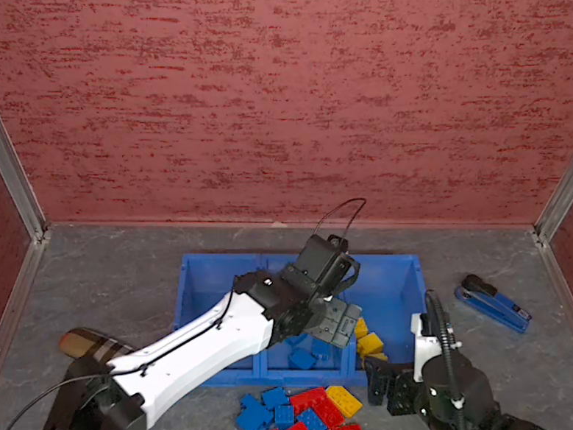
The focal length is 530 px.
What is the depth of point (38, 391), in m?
0.981
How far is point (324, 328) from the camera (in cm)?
78.1
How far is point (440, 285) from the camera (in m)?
1.138
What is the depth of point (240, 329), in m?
0.570
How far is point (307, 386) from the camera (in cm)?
97.7
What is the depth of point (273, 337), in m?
0.617
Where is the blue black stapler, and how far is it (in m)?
(481, 297), 1.072 m
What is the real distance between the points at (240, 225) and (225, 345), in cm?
74.2
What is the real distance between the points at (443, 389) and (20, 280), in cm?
98.1
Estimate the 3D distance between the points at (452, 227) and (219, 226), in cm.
54.6
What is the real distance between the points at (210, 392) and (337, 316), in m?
0.330
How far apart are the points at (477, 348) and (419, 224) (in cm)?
35.4
